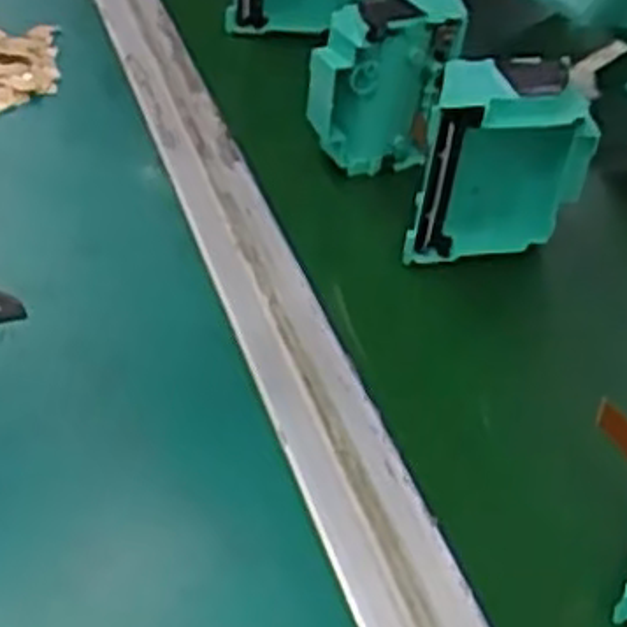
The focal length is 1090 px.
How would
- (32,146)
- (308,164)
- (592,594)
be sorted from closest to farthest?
1. (592,594)
2. (32,146)
3. (308,164)

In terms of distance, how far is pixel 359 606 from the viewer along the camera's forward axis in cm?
32.0

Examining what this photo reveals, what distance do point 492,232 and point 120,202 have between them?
0.538 feet

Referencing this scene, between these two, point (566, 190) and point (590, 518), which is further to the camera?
point (566, 190)

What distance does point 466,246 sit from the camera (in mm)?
487

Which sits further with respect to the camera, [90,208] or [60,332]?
[90,208]

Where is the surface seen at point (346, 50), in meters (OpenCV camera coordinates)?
(0.014, -0.116, 0.496)

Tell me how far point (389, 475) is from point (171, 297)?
0.120 m

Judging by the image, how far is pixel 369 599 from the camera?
322 millimetres

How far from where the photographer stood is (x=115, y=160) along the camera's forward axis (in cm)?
51.2

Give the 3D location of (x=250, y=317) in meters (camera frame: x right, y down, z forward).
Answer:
(-0.025, 0.001, 0.424)

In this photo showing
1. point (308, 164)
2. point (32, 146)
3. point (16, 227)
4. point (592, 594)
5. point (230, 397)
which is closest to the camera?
point (592, 594)

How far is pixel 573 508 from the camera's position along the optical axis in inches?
14.38

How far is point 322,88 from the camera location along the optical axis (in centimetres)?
51.6

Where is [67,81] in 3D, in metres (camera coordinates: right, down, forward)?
(-0.128, -0.120, 0.572)

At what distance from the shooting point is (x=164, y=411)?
15.72 inches

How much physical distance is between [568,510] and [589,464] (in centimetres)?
1.9

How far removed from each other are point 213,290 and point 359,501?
0.395 feet

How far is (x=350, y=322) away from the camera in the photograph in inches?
18.48

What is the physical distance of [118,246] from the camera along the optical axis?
1.511 ft

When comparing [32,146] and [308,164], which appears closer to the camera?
[32,146]

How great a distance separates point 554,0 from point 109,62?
27.3 centimetres

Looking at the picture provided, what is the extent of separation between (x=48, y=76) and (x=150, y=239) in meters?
0.147
